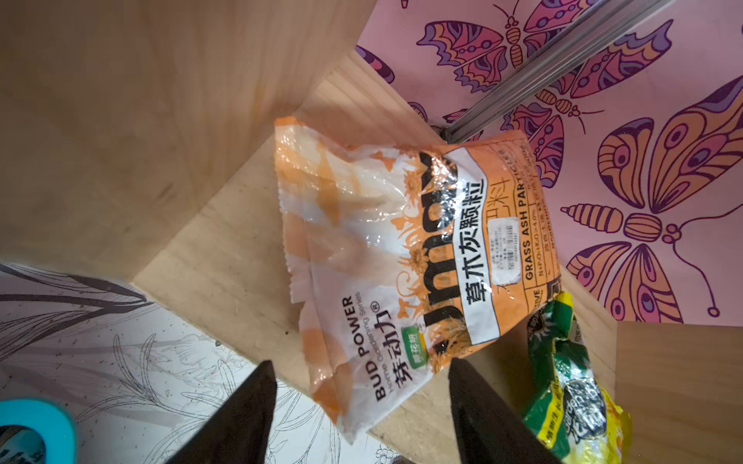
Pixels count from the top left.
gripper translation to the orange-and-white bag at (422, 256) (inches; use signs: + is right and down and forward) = (+1.2, -0.4, +2.3)
